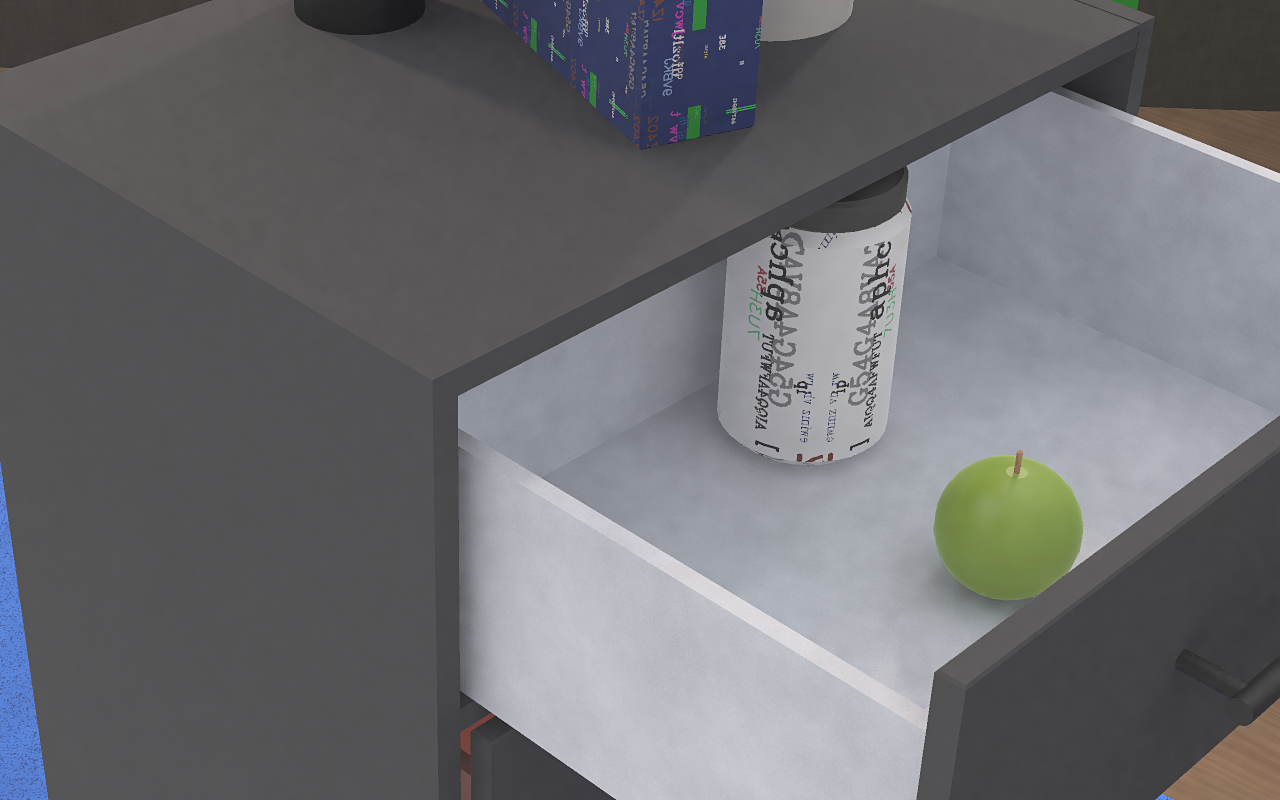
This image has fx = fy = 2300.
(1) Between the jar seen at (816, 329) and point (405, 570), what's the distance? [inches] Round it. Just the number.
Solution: 9
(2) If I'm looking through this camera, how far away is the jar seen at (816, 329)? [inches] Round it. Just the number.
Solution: 39
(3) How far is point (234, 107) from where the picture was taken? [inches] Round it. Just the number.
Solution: 38
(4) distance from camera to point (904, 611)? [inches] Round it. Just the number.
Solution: 37
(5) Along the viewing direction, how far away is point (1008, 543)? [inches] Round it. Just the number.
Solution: 36
